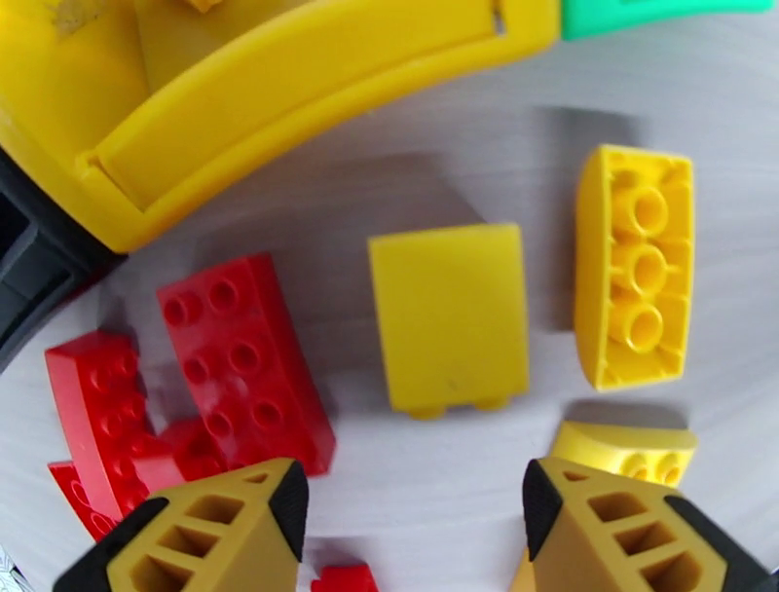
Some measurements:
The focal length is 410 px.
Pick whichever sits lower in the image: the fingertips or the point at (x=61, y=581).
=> The point at (x=61, y=581)
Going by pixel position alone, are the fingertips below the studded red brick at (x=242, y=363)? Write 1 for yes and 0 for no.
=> 1
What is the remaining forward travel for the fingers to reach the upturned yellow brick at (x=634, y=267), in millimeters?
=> 30 mm
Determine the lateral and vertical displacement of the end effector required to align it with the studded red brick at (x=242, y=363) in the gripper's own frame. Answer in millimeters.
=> Left by 43 mm; up by 22 mm
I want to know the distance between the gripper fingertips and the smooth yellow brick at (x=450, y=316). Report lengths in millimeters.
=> 43 mm
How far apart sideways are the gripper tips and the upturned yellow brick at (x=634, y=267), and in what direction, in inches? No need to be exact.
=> Right by 2 in
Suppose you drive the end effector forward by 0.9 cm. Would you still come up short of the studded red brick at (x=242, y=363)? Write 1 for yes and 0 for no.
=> 1
